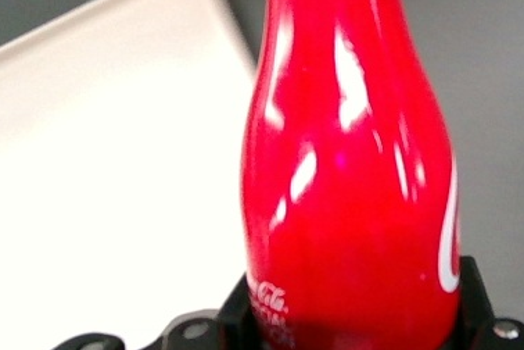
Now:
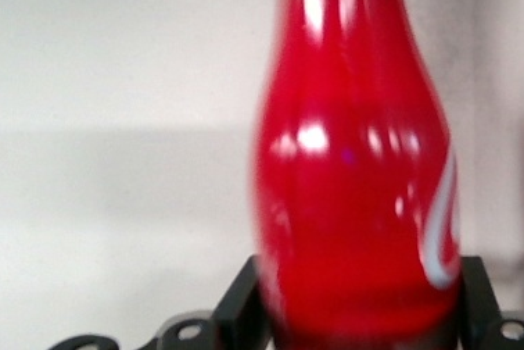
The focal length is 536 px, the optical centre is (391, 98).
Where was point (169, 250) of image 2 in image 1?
[122, 241]
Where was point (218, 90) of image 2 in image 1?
[114, 147]
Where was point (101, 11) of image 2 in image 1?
[36, 133]
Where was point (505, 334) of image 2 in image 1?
on the gripper
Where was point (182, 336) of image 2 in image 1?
on the gripper
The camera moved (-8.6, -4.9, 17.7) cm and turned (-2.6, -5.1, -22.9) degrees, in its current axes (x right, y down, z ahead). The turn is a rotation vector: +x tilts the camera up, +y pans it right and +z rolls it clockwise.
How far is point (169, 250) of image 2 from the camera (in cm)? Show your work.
In image 1: (122, 241)
Lens distortion: small
Corrected for the turn = (122, 241) rotated by (2.6, 5.1, 22.9) degrees = (152, 110)
Shift in y = 110 - 250 = -140 px
Pixels from centre = 110 - 98 = 12 px
Depth = (focal length · move down - pixels from centre · move ahead) / shift = (536 · (-4.9) - 12 · 17.7) / (-140) = (-2626.4 - 212.4) / (-140) = -2838.8 / (-140) = 20.3 cm
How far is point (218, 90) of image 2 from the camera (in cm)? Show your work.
In image 1: (114, 147)
Lens distortion: small
Corrected for the turn = (114, 147) rotated by (2.6, 5.1, 22.9) degrees = (178, 24)
Shift in y = 24 - 90 = -66 px
Pixels from centre = 24 - 98 = -74 px
Depth = (focal length · move down - pixels from centre · move ahead) / shift = (536 · (-4.9) - (-74) · 17.7) / (-66) = (-2626.4 - (-1309.8)) / (-66) = -1316.6 / (-66) = 19.9 cm
